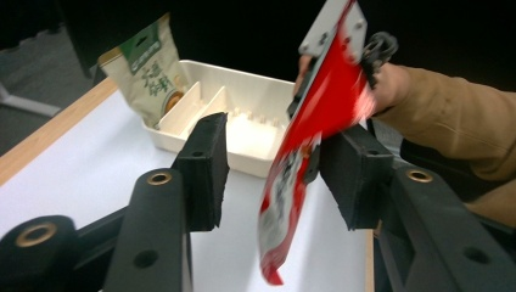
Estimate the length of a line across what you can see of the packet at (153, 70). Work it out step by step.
Actual size: about 12.1 cm
Edges: (132, 37), (174, 103)
Size in pixels = sqrt((174 - 132)^2 + (103 - 37)^2) = 78 px
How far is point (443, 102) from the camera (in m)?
0.311
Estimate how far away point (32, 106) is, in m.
1.460
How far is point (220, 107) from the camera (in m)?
0.471
